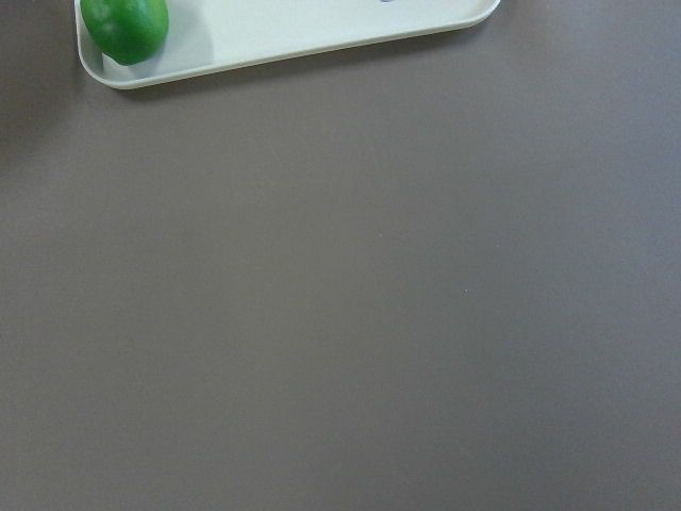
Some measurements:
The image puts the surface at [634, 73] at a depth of 36.5 cm.
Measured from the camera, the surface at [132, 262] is 38.7 cm away.
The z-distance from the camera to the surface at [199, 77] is 39.9 cm.
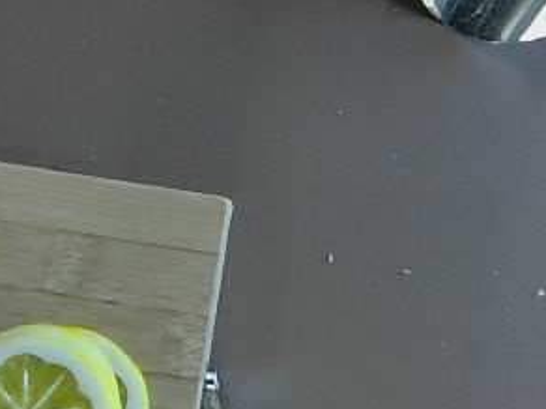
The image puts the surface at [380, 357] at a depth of 32.5 cm.
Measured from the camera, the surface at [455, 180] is 32.5 cm away.
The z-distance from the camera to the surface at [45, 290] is 30.9 cm.
